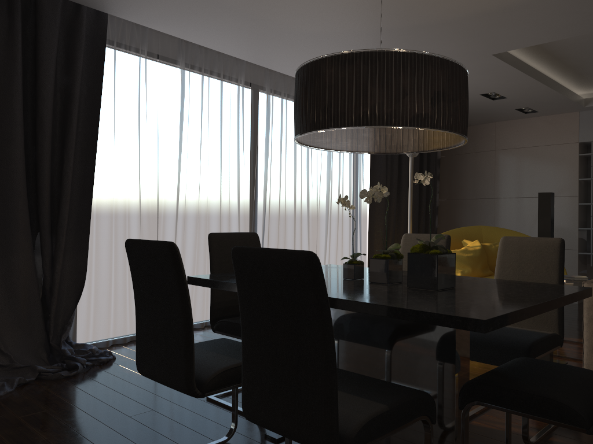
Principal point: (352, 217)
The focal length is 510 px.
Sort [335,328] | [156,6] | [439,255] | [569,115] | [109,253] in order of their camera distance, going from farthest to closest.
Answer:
[569,115] > [109,253] > [156,6] > [335,328] > [439,255]

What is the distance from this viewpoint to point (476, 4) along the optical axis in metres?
3.40

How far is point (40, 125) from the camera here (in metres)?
3.50

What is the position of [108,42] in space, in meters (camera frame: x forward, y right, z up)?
(4.06, -1.94, 1.39)

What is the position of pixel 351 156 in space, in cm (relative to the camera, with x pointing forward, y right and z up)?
(676, -1, 80)

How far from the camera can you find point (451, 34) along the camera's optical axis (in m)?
3.95

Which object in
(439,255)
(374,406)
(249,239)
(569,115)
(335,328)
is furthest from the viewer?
(569,115)

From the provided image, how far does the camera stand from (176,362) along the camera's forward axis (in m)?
1.84

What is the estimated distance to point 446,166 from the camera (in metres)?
8.07

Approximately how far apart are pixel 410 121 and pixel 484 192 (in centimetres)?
576

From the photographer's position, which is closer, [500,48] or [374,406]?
[374,406]

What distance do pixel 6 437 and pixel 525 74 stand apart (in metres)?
4.88

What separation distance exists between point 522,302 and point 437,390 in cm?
57

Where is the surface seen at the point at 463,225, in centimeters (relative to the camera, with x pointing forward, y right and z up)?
(779, 170, -13)

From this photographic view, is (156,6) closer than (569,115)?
Yes

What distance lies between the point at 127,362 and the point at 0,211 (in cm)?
133

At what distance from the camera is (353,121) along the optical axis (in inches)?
79.4

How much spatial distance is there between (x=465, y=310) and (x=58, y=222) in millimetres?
3154

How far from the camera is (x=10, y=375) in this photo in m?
3.20

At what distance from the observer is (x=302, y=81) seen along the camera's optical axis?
2193 mm

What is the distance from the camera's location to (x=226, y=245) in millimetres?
3047

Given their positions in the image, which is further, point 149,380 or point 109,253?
point 109,253

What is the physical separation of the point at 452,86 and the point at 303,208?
410cm
